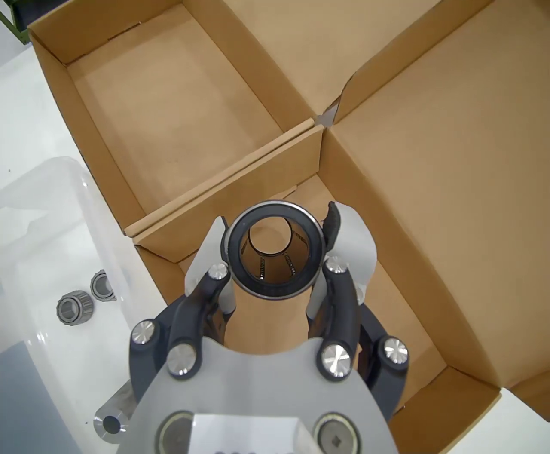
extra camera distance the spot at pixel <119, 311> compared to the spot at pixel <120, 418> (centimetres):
6.1
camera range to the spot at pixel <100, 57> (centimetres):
27.4
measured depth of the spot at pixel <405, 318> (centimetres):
23.5
